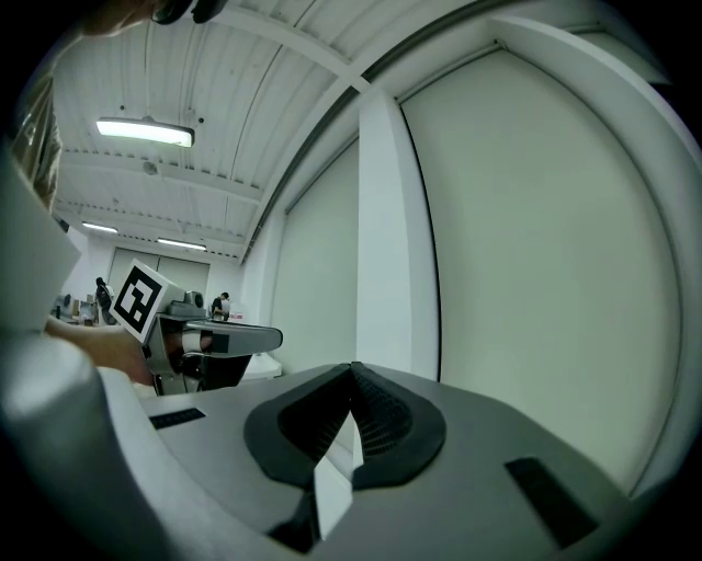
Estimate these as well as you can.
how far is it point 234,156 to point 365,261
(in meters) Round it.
about 1.9 metres
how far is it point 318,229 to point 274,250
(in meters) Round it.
about 0.9 metres
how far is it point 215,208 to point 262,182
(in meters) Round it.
about 0.9 metres
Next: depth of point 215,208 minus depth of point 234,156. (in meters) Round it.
about 0.6 metres
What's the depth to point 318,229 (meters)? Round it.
about 1.1 metres
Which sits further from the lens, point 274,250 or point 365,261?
point 274,250
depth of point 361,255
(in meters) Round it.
about 0.5 metres
